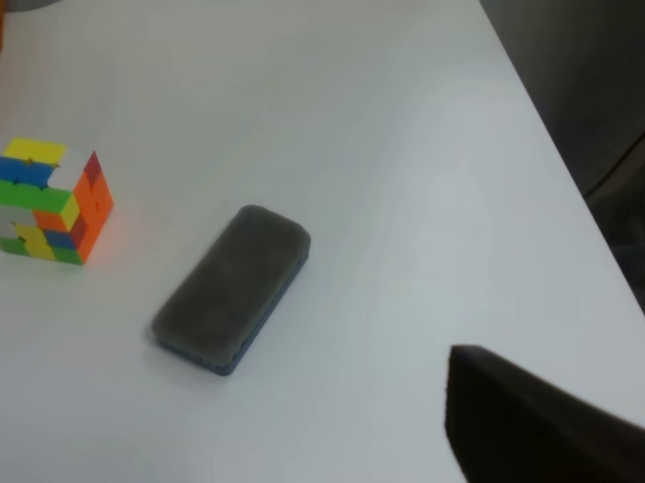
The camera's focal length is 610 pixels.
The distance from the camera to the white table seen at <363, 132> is 0.500 m.
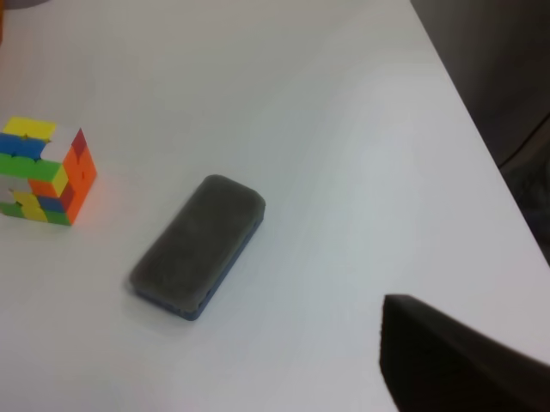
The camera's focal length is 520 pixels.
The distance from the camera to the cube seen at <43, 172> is 0.328 m.
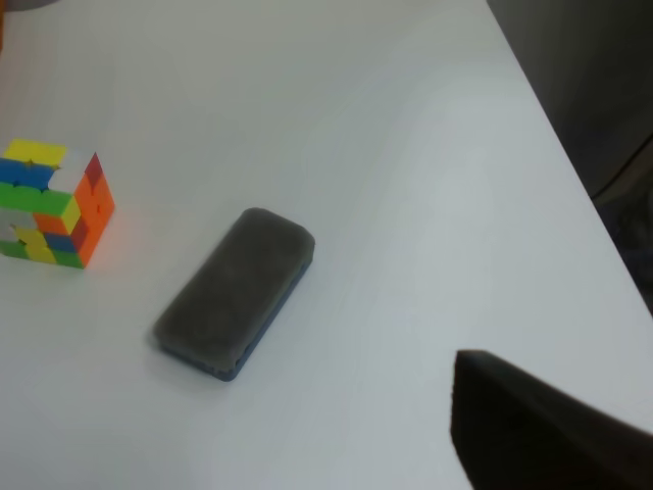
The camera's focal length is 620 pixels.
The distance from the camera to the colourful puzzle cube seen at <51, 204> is 0.335 m.
